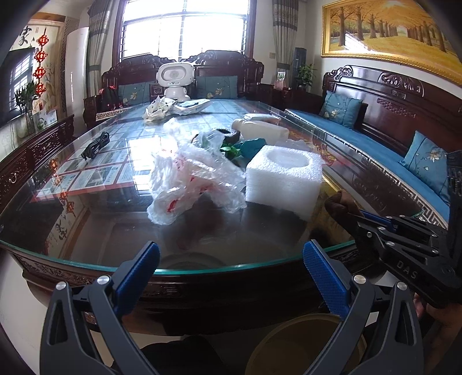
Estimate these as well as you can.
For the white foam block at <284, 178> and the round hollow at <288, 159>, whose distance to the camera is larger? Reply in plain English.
Looks like the round hollow.
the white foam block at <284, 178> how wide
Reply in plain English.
8.2 cm
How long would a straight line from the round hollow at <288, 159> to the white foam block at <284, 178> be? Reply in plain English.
It's about 4.9 cm.
